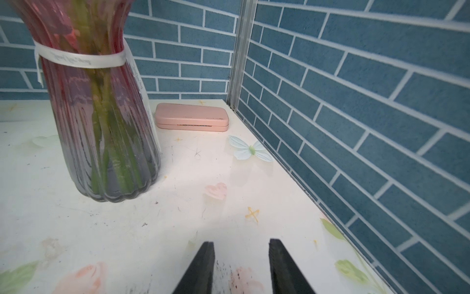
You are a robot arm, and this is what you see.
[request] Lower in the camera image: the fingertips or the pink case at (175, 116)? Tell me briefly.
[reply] The fingertips are lower in the camera image.
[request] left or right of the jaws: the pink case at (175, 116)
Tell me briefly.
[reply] Should be left.
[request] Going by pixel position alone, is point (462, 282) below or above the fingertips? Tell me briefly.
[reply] In the image, point (462, 282) is below the fingertips.
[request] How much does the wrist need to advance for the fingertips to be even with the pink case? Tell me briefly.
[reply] About 30.1 centimeters, forward only.
